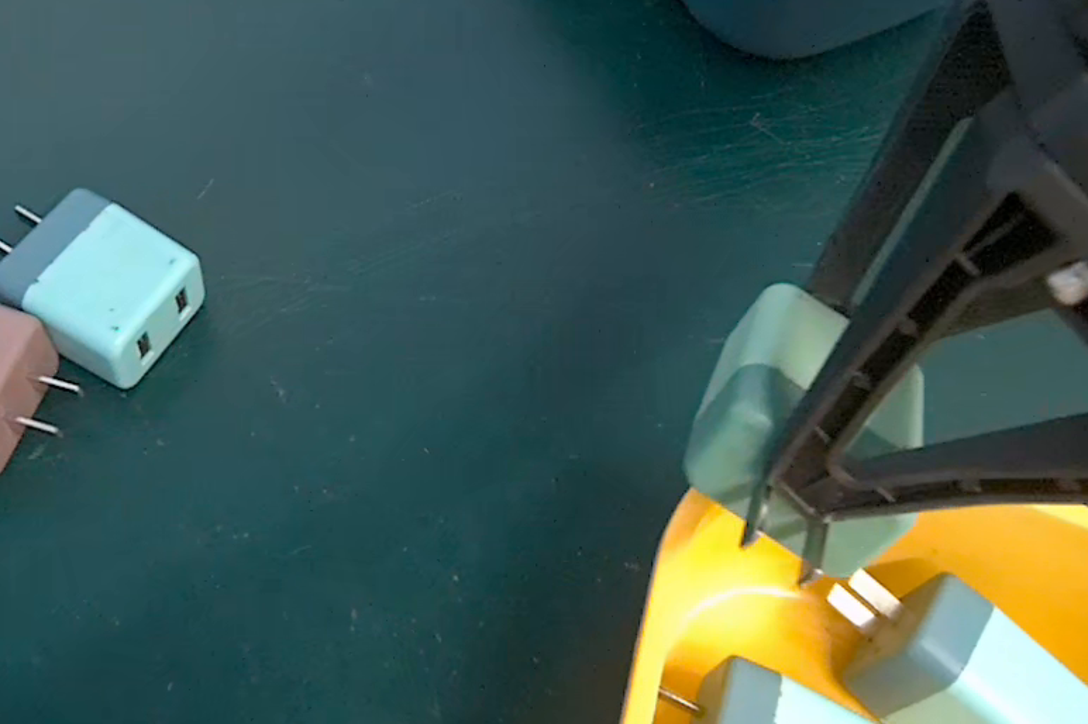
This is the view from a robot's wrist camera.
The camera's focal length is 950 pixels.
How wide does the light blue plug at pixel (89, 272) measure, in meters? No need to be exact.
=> 0.05 m
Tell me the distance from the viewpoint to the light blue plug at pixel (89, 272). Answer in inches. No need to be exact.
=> 10 in
